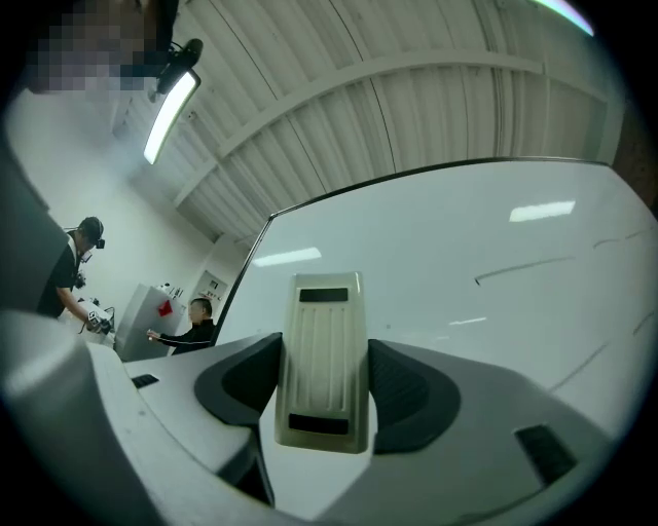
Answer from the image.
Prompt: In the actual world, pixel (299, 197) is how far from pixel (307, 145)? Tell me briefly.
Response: Around 56.9 centimetres.

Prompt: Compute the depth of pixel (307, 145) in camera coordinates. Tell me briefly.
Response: I'd estimate 115.0 centimetres.

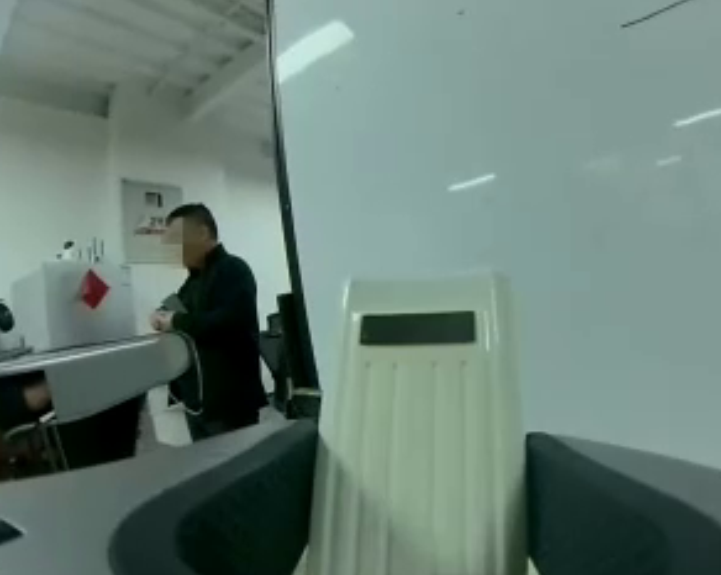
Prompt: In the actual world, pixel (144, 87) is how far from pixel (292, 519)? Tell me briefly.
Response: Around 309.4 centimetres.

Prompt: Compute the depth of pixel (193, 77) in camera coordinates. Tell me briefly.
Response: I'd estimate 235.5 centimetres.

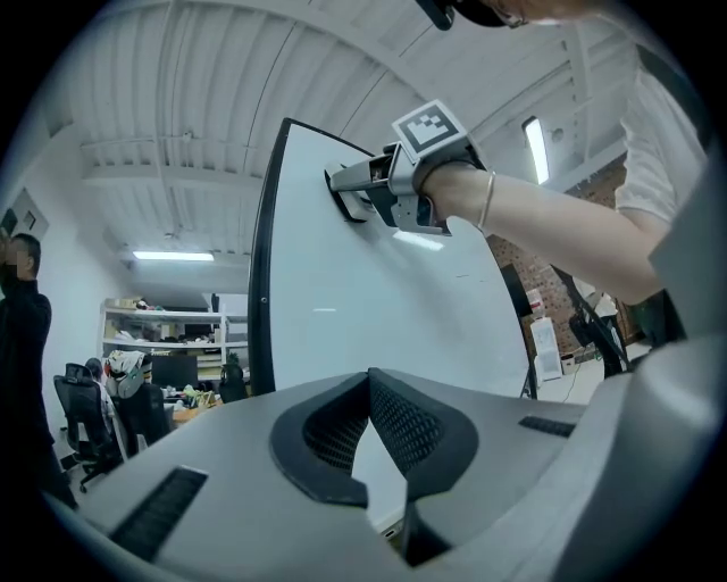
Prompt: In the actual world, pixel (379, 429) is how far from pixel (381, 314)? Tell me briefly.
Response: Around 14.8 centimetres.

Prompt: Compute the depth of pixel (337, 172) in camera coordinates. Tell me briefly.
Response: I'd estimate 21.2 centimetres.

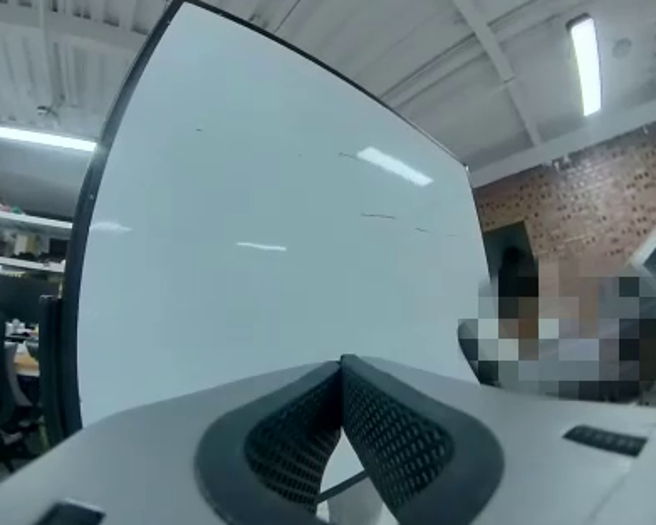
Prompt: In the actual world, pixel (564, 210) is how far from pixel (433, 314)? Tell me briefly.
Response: Around 262.8 centimetres.

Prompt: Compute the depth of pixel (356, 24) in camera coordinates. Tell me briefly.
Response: I'd estimate 120.0 centimetres.

